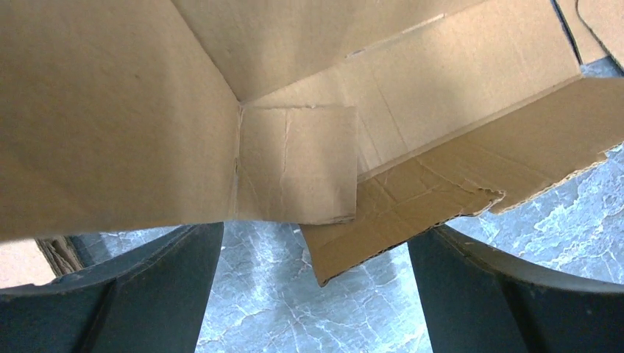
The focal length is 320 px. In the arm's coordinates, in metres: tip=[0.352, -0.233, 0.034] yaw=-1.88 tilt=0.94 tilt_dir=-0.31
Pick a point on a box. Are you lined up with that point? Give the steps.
Box: at (471, 123)
Spot straight below the gripper: (312, 216)
Error right in the image ≈ 0.084 m
Error up in the image ≈ 0.048 m
Image right, in the arm's axes = (cos(yaw), sin(yaw)) = (cos(-1.88), sin(-1.88)) = (-0.304, -0.953)
Image up, in the arm's axes = (-sin(yaw), cos(yaw)) = (0.953, -0.304)
Move = error right × image right + error up × image up = 0.084 × (-0.304, -0.953) + 0.048 × (0.953, -0.304) = (0.020, -0.095) m
Goal = tip + move = (0.352, -0.233) + (0.020, -0.095) = (0.372, -0.328) m
Distance to move = √(0.020² + (-0.095)²) = 0.097 m
Lined up (within 0.02 m)? 0.097 ≥ 0.02, so no
